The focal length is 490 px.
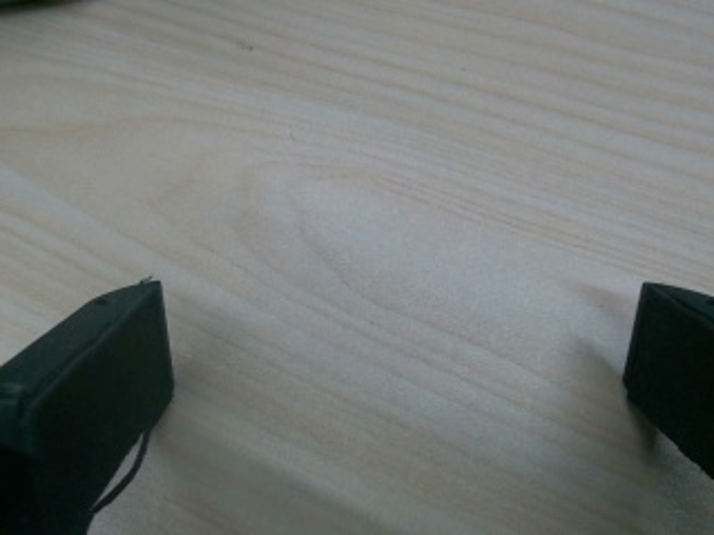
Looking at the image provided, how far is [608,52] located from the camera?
0.143 m

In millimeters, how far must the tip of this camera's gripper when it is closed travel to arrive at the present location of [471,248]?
21

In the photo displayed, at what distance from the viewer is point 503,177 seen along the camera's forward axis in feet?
0.400

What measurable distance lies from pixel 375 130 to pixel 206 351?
0.232ft

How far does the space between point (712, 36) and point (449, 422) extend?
0.474 feet

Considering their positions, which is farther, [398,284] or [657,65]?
[657,65]

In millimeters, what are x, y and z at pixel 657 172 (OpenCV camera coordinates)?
(76, -24, 123)

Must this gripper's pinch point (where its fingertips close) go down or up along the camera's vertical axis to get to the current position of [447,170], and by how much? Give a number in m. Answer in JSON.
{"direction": "up", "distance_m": 0.031}

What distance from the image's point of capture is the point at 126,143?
127mm

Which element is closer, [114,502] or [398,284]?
[114,502]

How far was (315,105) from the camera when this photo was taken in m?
0.133

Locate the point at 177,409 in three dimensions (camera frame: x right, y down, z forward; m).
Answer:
(-0.035, 0.028, 0.095)

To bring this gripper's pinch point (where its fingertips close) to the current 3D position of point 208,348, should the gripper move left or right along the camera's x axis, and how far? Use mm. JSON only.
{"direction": "left", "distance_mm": 39}

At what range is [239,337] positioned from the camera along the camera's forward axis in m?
0.102

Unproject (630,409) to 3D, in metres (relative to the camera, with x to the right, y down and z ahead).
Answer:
(0.054, 0.028, 0.096)

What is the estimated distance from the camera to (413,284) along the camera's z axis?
0.355ft

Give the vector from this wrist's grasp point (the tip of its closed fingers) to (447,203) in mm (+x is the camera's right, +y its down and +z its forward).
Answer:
(14, -22, 6)

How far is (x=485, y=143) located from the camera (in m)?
0.127

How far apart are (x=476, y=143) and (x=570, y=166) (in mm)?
24

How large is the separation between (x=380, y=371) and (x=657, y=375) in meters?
0.049

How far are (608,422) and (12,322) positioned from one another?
0.411 feet

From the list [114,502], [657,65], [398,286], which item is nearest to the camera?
[114,502]

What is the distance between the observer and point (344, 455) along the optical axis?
0.301 ft

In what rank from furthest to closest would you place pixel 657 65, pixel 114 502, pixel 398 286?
pixel 657 65 → pixel 398 286 → pixel 114 502

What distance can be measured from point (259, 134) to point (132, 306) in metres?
0.071

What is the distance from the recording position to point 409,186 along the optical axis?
0.121 metres

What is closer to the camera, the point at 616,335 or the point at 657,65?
the point at 616,335
